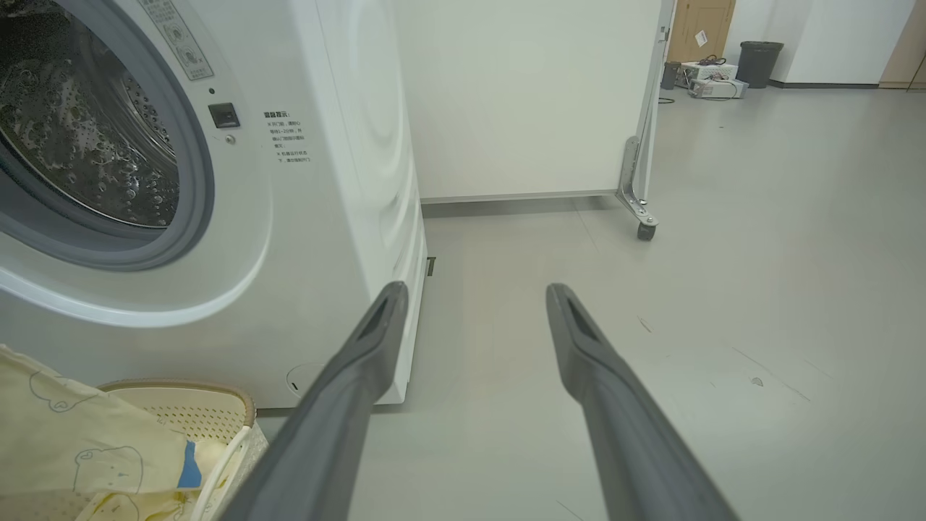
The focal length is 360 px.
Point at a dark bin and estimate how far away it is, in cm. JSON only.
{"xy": [756, 61], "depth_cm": 234.6}
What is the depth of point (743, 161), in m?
1.343
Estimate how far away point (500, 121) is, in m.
0.898
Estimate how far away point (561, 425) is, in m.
0.534
